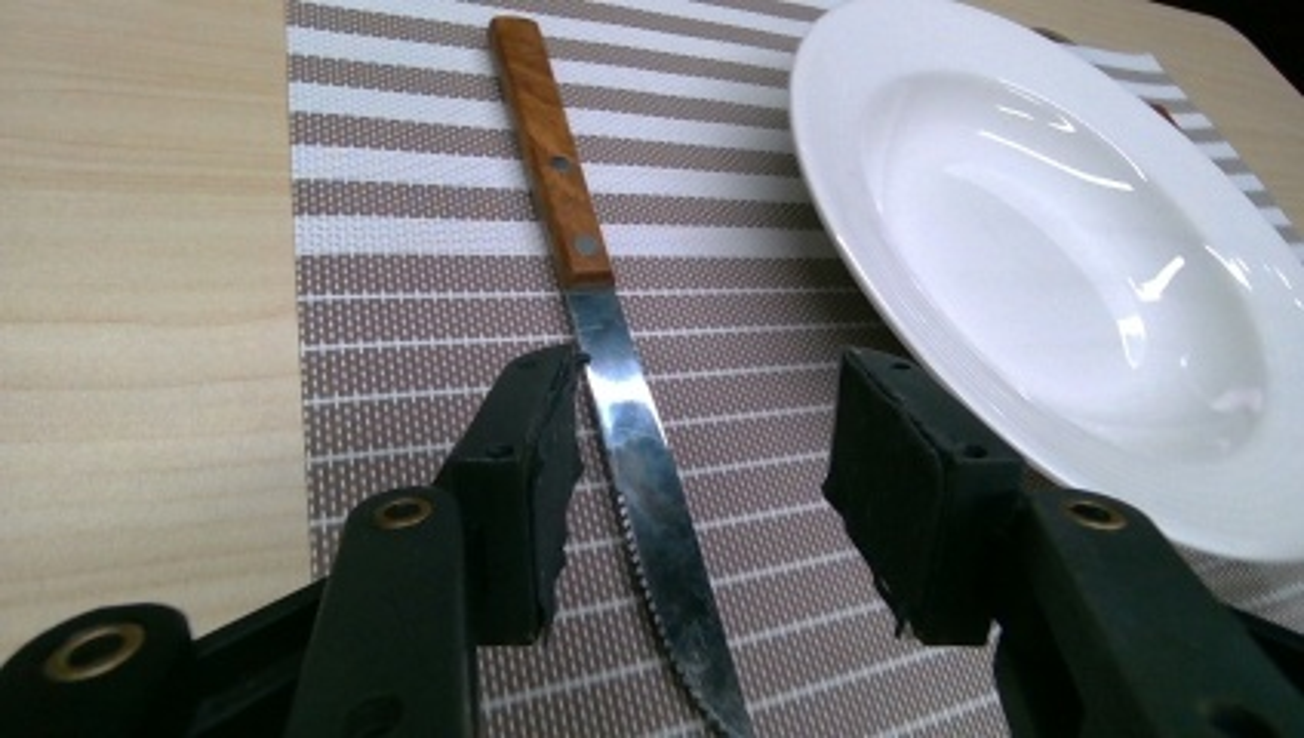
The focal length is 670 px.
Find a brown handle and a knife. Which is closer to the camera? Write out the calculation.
Brown handle: at (582, 259), depth: about 16.7 cm
Knife: at (659, 533), depth: about 14.4 cm
Compare the depths: 14.4 < 16.7
Closer to the camera: knife
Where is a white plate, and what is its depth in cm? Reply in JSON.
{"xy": [1081, 275], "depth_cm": 23.8}
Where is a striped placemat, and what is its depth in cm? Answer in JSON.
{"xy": [429, 287], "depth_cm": 15.9}
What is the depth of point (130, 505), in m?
0.118
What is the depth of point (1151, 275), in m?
0.244
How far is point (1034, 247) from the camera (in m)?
0.237
